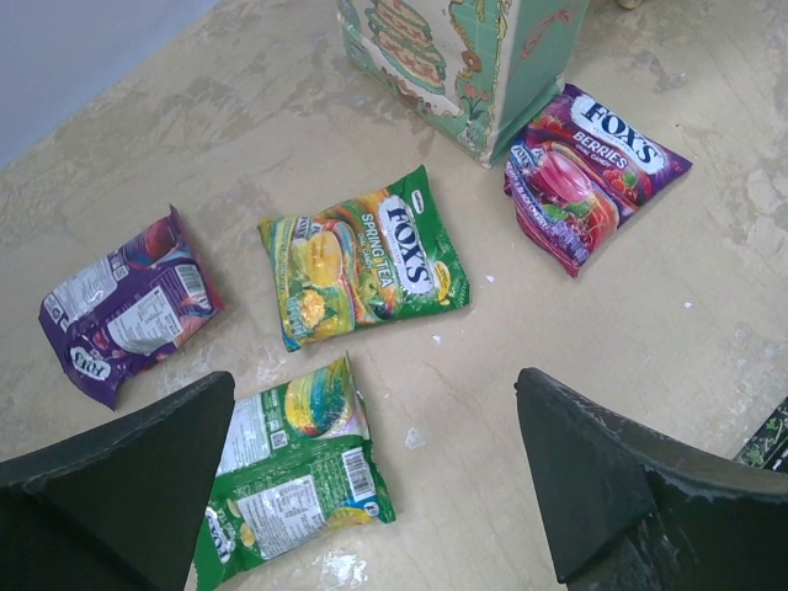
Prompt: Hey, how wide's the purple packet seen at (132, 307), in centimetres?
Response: Maybe 15.0 cm.

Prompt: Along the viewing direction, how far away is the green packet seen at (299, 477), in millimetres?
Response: It's 355 mm away.

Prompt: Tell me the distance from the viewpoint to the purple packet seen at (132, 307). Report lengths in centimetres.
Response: Depth: 41.9 cm.

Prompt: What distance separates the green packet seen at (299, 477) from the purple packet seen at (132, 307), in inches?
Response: About 8.4 in, straight-line.

